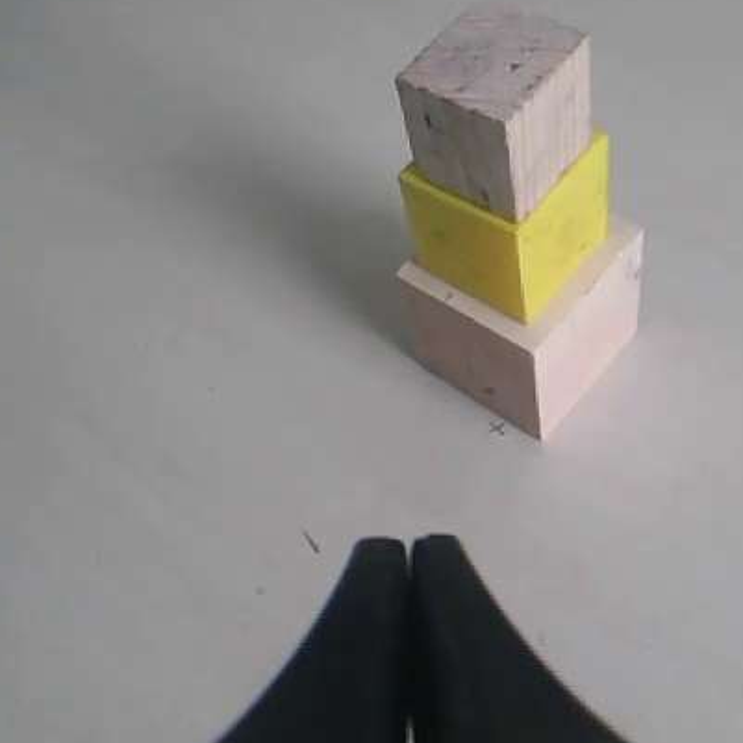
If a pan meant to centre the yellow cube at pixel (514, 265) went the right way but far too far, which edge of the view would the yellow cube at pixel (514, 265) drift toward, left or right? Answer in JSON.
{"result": "left"}
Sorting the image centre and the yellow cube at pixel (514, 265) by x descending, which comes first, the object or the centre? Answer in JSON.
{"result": "the object"}
